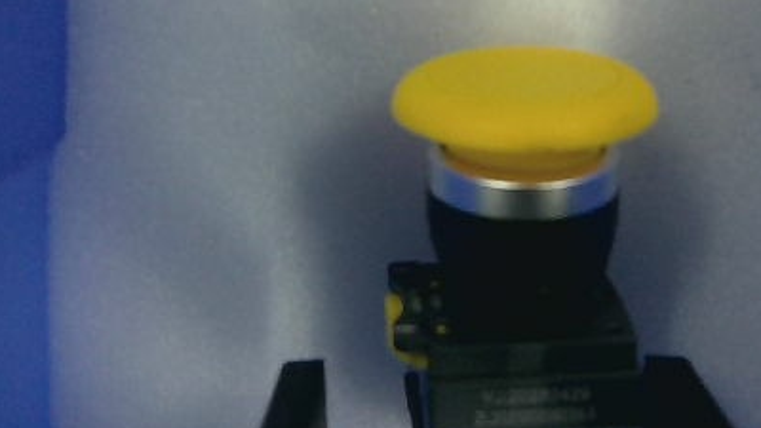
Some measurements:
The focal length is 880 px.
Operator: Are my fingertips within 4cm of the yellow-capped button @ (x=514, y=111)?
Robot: nope
